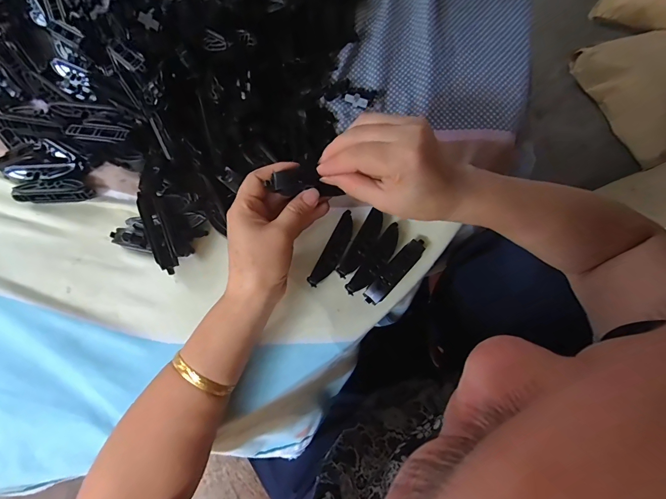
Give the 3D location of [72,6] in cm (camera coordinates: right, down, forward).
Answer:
(-32.3, -30.1, 43.1)

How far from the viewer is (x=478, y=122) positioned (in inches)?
14.96

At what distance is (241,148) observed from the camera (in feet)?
1.097

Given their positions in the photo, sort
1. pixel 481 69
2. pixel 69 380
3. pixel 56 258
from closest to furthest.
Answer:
pixel 69 380 < pixel 56 258 < pixel 481 69

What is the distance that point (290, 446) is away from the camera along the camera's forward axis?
1.457 ft

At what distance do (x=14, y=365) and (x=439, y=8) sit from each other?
0.596 meters

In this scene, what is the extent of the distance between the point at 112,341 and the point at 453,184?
0.333 meters

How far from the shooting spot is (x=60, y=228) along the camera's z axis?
0.364m

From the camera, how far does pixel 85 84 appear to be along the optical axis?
39.7 centimetres

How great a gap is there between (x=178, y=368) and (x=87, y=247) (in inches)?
7.31

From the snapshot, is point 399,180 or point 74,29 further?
point 74,29

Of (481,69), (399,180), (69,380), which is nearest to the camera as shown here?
(399,180)

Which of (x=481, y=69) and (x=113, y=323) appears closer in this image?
(x=113, y=323)

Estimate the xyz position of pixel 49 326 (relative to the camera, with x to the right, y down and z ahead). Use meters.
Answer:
(-0.270, 0.073, 0.331)

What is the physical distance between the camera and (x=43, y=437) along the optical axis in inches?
12.21

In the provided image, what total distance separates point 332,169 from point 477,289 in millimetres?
309

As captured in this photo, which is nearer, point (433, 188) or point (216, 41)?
point (433, 188)

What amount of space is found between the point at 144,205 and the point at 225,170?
78 millimetres

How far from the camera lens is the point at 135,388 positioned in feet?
1.023

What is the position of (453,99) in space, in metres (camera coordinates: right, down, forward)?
(0.134, -0.167, 0.388)

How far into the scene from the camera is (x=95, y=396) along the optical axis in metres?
0.313

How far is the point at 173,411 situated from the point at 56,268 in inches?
8.36

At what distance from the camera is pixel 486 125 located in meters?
0.378
